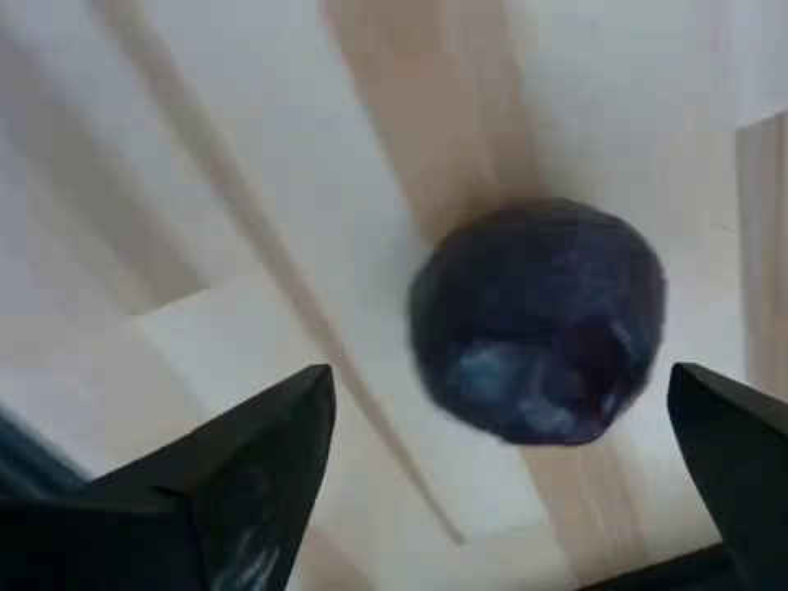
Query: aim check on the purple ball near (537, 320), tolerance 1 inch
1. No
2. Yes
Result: 2. Yes
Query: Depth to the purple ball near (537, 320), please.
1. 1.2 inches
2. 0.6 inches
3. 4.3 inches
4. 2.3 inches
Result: 3. 4.3 inches
